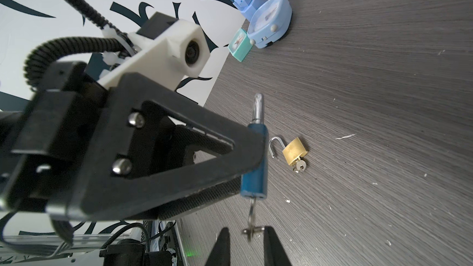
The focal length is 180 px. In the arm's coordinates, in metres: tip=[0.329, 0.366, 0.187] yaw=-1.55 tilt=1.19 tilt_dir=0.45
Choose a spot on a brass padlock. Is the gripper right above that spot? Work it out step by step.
Brass padlock: pixel (294, 151)
Spot straight below the gripper: (358, 240)
Gap right in the picture ~ -0.052 m
Gap up in the picture ~ 0.110 m
Picture right, in the arm's axes = (cos(yaw), sin(yaw)) = (cos(-1.55), sin(-1.55)) = (0.021, -1.000)
Picture up, in the arm's axes = (-sin(yaw), cos(yaw)) = (1.000, 0.021)
Move = gap right * picture right + gap up * picture up = -0.052 * (0.021, -1.000) + 0.110 * (1.000, 0.021) = (0.109, 0.054) m
New position = tip + move = (0.329, 0.366) + (0.109, 0.054) = (0.438, 0.420) m
Distance to move = sqrt(0.109**2 + 0.054**2) = 0.122 m
Lined up (within 0.02 m)? 0.122 >= 0.02, so no
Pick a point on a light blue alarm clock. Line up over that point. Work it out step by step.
Light blue alarm clock: pixel (272, 15)
Spot straight below the gripper: (358, 240)
Gap right in the picture ~ -0.030 m
Gap up in the picture ~ 0.363 m
Picture right, in the arm's axes = (cos(yaw), sin(yaw)) = (cos(-1.55), sin(-1.55)) = (0.021, -1.000)
Picture up, in the arm's axes = (-sin(yaw), cos(yaw)) = (1.000, 0.021)
Move = gap right * picture right + gap up * picture up = -0.030 * (0.021, -1.000) + 0.363 * (1.000, 0.021) = (0.362, 0.038) m
New position = tip + move = (0.329, 0.366) + (0.362, 0.038) = (0.691, 0.404) m
Distance to move = sqrt(0.362**2 + 0.038**2) = 0.364 m
Lined up before moving (within 0.02 m)? 0.364 >= 0.02, so no
